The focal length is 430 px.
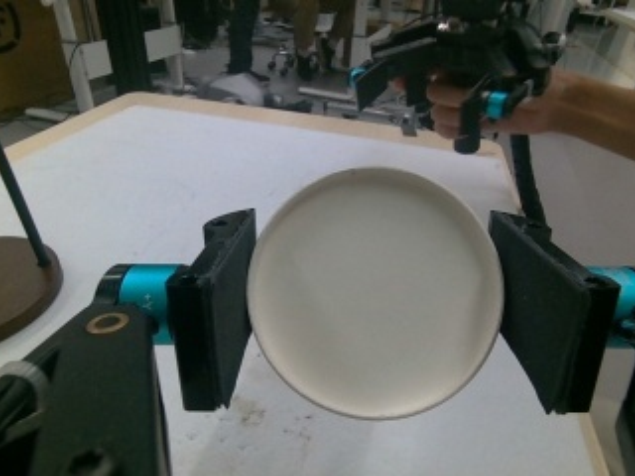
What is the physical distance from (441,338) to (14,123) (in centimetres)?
253.2

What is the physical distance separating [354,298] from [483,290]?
26 mm

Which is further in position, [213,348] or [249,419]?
[249,419]

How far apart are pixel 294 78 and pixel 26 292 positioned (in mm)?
2984

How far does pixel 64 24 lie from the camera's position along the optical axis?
74.38 inches

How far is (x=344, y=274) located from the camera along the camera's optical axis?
0.088m

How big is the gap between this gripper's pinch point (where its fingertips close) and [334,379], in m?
0.036

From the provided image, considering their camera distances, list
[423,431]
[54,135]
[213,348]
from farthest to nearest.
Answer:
[54,135], [423,431], [213,348]

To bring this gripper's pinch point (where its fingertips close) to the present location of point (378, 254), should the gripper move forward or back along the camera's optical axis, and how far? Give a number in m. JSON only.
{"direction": "back", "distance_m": 0.026}

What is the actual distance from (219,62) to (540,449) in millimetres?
3398

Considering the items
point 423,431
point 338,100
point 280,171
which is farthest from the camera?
point 338,100

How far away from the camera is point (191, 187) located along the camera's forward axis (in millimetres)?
420

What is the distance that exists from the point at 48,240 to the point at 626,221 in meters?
2.063

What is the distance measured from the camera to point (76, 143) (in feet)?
1.590

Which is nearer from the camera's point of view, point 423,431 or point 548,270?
point 548,270

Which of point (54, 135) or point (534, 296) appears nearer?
point (534, 296)

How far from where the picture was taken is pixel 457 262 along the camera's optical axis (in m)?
0.086

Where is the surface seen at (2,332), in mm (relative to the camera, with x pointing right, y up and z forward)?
(-181, -54, 253)

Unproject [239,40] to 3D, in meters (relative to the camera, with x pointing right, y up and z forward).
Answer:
(-0.516, 1.306, 2.861)

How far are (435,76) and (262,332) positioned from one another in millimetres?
311

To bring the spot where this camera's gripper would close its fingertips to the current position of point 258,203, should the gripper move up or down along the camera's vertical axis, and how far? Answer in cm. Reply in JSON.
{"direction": "up", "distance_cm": 4.0}

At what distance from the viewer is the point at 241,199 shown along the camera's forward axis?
0.405 metres

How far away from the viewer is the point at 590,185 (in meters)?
2.024

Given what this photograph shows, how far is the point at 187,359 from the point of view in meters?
0.078

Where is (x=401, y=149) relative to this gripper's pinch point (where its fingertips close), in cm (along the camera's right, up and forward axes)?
(9.3, 11.9, 42.8)

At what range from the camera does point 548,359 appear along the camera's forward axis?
0.250 ft

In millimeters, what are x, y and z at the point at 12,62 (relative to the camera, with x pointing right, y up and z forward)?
(-1457, 841, 2103)
